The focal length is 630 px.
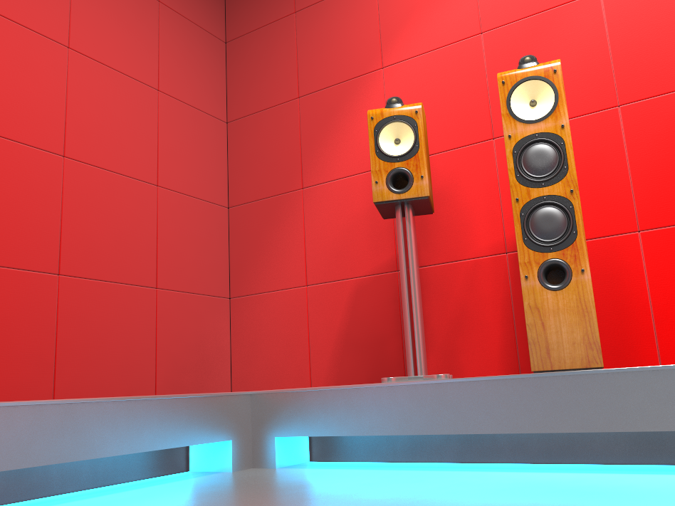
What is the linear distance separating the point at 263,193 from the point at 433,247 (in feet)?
3.41

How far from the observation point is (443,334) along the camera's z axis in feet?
8.75

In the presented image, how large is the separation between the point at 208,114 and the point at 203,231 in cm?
67

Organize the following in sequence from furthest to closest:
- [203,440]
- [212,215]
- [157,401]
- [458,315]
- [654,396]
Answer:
[212,215] > [458,315] > [203,440] > [157,401] > [654,396]

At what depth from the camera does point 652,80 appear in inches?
93.4

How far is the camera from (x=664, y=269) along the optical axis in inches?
88.6

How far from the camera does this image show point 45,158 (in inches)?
101

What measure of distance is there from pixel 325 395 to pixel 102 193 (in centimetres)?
143

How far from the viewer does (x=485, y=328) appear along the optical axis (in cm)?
257

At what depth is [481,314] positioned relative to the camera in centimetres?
259

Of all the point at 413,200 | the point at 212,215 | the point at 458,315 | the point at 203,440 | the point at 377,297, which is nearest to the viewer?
the point at 203,440

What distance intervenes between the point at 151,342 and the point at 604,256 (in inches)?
76.9

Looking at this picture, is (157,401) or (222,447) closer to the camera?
(157,401)

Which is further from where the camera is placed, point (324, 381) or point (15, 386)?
point (324, 381)

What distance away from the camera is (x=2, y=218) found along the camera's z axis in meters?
2.37

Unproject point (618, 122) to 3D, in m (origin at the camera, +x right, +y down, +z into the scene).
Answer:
(1.08, -0.50, 2.41)

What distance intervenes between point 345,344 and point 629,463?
144cm

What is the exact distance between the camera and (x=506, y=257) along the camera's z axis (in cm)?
257

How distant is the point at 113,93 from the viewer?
9.55 feet

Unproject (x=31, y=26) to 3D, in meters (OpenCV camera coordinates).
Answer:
(-1.25, -0.93, 2.60)

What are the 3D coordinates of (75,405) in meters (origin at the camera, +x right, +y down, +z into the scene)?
(-0.67, 0.39, 1.61)

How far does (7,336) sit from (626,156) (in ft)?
7.85
